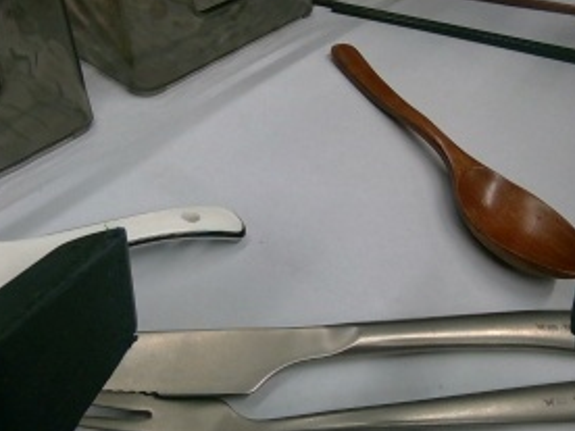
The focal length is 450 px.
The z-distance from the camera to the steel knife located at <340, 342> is 15 cm.
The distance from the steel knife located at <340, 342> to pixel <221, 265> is 5 cm.
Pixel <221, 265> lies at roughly 17 cm from the camera.
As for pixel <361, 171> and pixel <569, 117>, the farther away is pixel <569, 117>.
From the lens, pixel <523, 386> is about 14 cm away.
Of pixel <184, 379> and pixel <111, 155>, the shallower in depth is pixel <184, 379>.
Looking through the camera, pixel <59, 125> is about 19 cm away.
